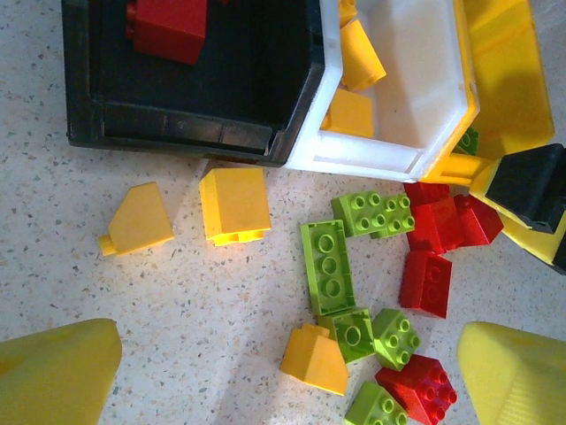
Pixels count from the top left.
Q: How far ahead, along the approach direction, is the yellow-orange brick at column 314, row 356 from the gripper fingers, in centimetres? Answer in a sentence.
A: Ignoring sideways offset, the yellow-orange brick at column 314, row 356 is ahead of the fingertips along the approach axis by 7.7 cm.
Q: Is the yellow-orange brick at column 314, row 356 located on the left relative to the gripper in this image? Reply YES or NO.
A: NO
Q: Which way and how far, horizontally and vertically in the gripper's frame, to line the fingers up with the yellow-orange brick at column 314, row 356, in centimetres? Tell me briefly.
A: You'd move 1.6 cm right and 9.7 cm down.
